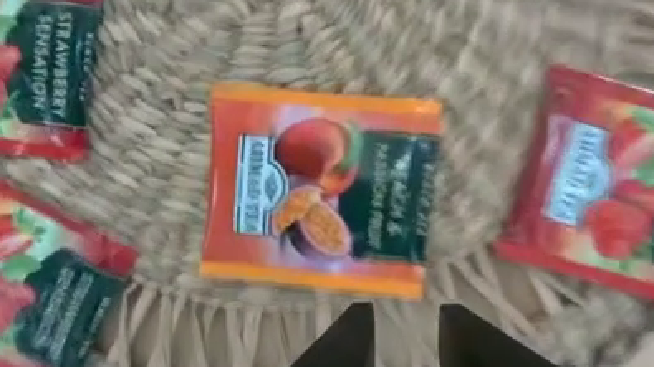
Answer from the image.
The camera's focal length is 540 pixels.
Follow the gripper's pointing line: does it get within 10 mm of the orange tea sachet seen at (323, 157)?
No

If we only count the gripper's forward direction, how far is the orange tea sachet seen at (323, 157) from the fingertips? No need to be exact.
9 cm or so.

